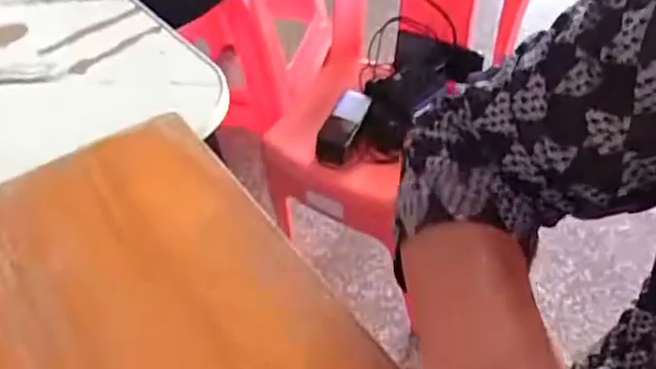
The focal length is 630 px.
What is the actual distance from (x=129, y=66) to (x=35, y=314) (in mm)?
263

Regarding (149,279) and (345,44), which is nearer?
(149,279)

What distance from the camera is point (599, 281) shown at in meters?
0.604

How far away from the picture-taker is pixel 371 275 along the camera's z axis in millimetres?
1221

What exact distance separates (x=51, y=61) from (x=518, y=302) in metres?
0.487

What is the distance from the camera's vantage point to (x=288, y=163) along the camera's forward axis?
101.4 centimetres

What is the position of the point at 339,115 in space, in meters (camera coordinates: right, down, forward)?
(0.019, -0.113, 1.015)

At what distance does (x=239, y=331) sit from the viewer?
334 millimetres

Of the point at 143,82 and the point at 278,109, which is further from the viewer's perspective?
the point at 278,109

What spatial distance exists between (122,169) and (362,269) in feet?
2.851

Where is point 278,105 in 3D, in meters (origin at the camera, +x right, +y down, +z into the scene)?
(-0.107, -0.175, 1.384)

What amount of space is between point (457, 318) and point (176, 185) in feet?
0.695

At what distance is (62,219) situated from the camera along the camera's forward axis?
0.384m

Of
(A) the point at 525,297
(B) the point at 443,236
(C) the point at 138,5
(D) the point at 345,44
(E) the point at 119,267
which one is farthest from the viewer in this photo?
(D) the point at 345,44

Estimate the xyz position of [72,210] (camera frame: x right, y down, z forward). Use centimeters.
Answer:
(-15.3, 1.5, 38.7)

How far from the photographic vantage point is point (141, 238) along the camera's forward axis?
0.376m

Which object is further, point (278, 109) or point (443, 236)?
point (278, 109)

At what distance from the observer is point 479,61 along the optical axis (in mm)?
1020

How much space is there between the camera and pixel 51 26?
614 millimetres

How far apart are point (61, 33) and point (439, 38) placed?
0.675 meters

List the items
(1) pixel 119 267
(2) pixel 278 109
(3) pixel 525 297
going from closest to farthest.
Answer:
(3) pixel 525 297 < (1) pixel 119 267 < (2) pixel 278 109

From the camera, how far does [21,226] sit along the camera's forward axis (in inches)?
15.05

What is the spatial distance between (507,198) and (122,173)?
23.7cm
